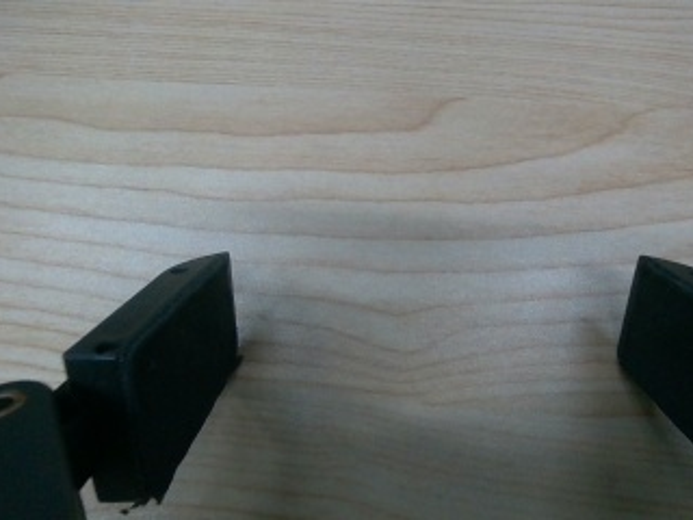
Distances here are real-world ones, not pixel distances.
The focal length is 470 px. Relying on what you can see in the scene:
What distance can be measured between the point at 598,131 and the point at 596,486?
0.297ft

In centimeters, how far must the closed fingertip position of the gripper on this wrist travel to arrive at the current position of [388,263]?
0.9

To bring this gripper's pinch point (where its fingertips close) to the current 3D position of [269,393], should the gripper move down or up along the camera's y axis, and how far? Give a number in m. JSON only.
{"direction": "down", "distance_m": 0.021}

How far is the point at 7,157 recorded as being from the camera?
13.3 cm

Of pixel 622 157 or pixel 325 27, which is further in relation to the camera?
pixel 325 27

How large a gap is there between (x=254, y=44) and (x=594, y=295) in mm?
122

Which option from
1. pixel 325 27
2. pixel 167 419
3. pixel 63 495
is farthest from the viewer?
pixel 325 27

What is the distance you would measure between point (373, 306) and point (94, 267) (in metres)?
0.067

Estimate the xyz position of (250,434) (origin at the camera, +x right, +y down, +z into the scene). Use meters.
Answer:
(-0.019, 0.035, 0.096)

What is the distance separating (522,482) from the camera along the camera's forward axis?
88 millimetres

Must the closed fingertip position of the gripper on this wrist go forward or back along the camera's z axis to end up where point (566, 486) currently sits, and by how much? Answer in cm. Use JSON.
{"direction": "back", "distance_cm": 2.4}

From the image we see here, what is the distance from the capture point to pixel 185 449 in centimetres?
7.4

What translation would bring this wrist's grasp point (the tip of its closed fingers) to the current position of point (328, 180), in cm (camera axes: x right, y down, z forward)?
(-2.2, -2.7, 1.1)

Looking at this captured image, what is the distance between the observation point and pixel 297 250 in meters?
0.114

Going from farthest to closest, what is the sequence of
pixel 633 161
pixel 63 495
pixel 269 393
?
1. pixel 633 161
2. pixel 269 393
3. pixel 63 495

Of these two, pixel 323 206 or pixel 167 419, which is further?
pixel 323 206

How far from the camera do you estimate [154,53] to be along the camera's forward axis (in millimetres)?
150

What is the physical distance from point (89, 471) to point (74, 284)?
63 millimetres

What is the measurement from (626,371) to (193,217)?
106mm

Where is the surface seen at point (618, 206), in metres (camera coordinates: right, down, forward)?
(0.069, -0.013, 0.114)

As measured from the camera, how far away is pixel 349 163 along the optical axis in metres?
0.125

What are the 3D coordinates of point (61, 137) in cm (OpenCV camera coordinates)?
(-7.8, -3.4, 13.5)

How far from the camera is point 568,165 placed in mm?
120

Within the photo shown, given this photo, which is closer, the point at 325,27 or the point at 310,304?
the point at 310,304

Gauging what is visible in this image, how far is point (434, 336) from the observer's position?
10.2cm

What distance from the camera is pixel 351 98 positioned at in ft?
0.445

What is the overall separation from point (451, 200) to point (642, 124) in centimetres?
6.1
